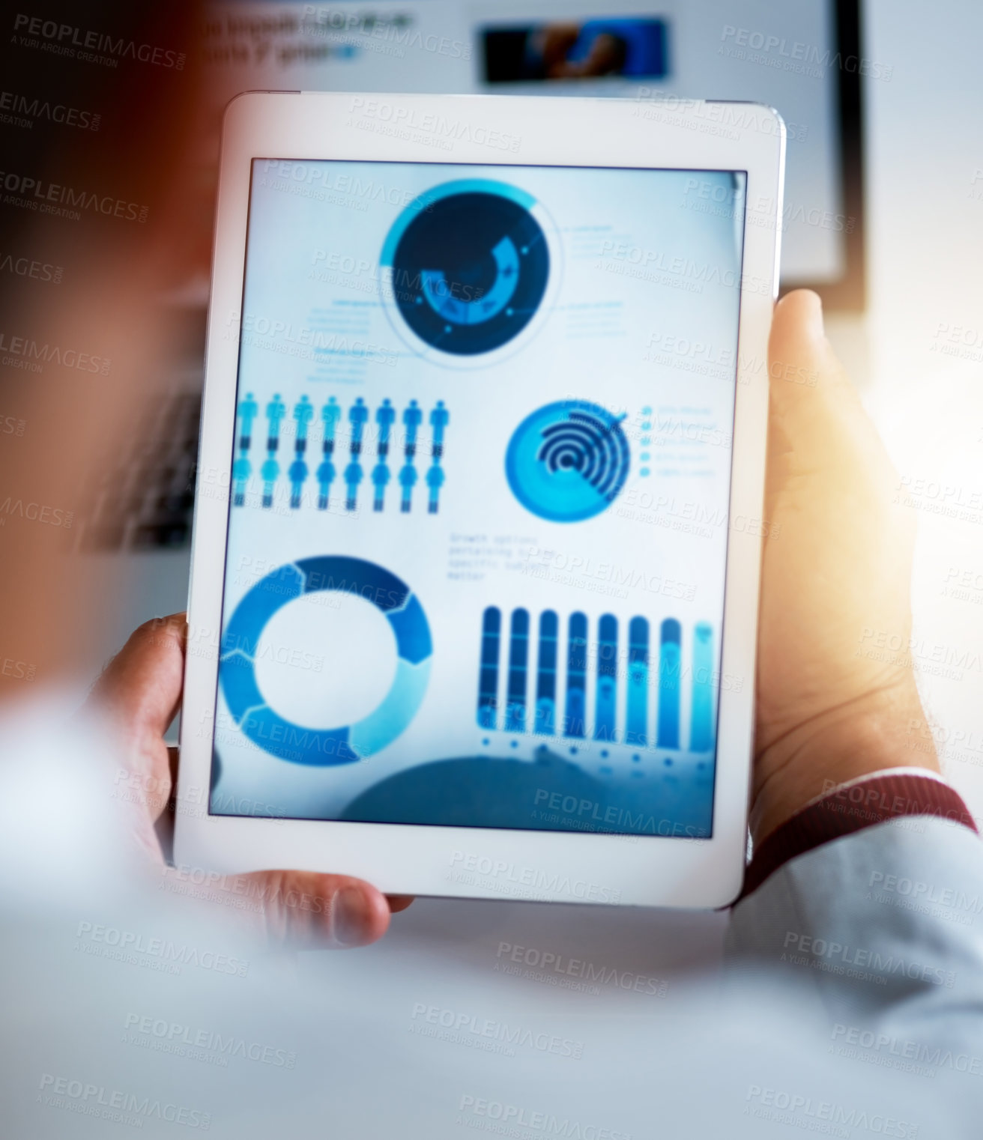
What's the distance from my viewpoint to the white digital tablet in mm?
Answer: 326
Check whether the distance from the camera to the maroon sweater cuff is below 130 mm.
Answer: no
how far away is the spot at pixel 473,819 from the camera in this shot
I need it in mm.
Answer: 323
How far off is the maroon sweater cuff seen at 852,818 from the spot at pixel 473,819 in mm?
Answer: 111
